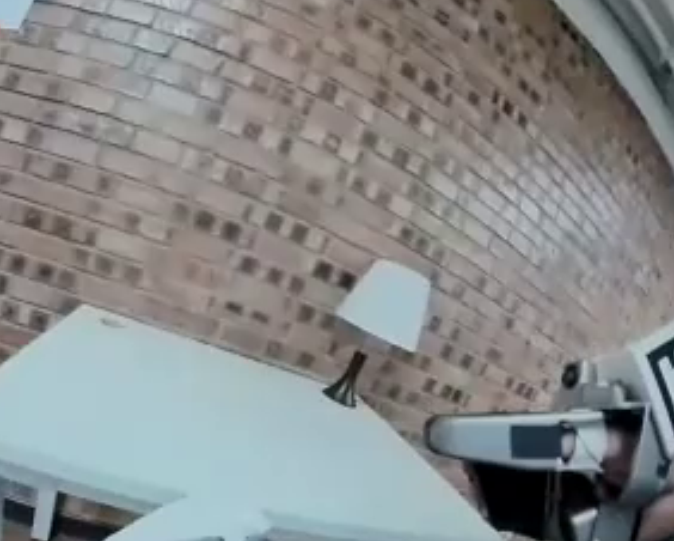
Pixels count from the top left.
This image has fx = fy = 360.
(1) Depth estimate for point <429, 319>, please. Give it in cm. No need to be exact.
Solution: 113 cm
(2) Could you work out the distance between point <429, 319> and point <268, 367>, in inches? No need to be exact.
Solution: 20 in
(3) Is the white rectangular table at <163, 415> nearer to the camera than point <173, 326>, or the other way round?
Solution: the white rectangular table at <163, 415>
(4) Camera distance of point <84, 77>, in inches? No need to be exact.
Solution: 28 in
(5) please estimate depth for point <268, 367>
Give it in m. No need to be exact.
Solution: 0.92 m
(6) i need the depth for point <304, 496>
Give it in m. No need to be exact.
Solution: 0.40 m
